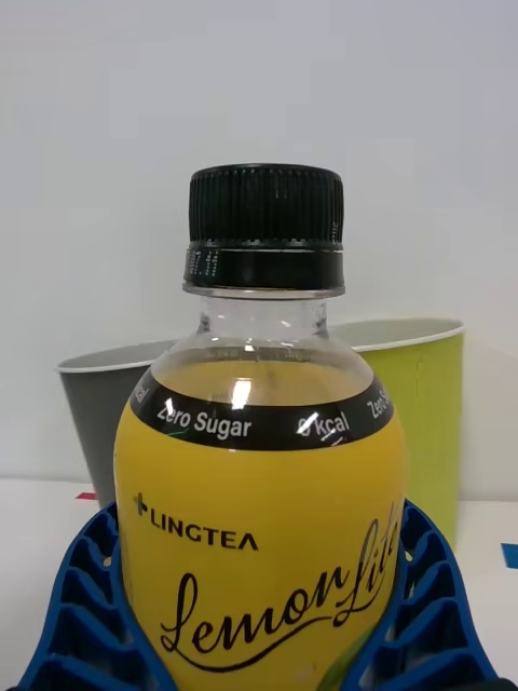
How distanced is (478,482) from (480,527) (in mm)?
68

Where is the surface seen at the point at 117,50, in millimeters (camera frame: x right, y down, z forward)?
(-172, -363, 513)

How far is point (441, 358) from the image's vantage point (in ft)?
1.163

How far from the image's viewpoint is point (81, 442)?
45.4 cm

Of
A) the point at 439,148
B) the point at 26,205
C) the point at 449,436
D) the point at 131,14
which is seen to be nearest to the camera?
the point at 449,436

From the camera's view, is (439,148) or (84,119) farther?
(84,119)

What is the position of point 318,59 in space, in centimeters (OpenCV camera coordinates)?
(6.7, -31.2, 45.6)

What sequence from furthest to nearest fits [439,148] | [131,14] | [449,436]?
[131,14], [439,148], [449,436]

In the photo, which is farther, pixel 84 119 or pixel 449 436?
pixel 84 119

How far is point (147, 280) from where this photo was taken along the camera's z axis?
22.53 inches

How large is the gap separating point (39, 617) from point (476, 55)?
0.699 meters

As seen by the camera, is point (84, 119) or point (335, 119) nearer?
point (335, 119)

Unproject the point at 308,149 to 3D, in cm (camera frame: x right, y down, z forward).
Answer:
(5.8, -22.4, 48.0)

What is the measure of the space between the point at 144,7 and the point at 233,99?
0.154m

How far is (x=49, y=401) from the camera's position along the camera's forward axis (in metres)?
0.667

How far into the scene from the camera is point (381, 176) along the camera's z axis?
46.5cm

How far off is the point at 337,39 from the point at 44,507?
2.369 ft

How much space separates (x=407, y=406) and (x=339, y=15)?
1.351 ft

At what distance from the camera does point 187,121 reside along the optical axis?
1.670ft

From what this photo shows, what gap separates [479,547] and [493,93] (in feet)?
1.501

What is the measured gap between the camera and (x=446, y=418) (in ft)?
1.236

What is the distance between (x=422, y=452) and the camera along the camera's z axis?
0.364m

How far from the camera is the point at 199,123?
0.506 metres
